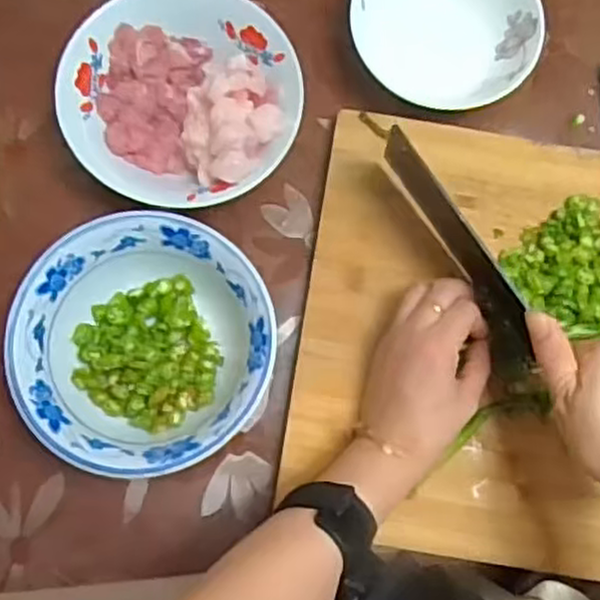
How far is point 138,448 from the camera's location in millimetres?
507

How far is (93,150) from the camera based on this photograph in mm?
544

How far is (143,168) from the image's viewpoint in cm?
56.8

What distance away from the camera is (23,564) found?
54.4 centimetres

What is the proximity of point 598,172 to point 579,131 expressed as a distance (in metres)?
0.046

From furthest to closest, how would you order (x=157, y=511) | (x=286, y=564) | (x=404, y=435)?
(x=157, y=511)
(x=404, y=435)
(x=286, y=564)

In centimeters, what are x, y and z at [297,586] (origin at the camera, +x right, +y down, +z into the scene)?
(-0.1, 15.4, 40.1)

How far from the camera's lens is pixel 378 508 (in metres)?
0.481

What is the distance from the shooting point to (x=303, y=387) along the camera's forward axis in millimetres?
551

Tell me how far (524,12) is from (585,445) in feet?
1.133

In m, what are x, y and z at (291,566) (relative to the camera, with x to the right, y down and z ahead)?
(-0.005, 0.144, 0.404)

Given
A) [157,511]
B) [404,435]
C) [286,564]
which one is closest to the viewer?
[286,564]

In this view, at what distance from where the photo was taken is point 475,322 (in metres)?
0.513

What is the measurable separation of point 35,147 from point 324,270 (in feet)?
0.828

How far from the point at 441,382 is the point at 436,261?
0.367 feet

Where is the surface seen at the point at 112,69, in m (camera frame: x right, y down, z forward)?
(-0.141, -0.174, 0.570)

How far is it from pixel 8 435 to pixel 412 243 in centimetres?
33.6

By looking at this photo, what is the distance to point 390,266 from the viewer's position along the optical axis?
565 millimetres

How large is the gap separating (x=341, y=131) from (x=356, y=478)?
10.42 inches

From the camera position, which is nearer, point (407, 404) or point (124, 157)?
point (407, 404)

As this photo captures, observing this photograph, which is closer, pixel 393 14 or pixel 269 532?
pixel 269 532

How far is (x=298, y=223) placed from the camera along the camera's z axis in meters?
0.593
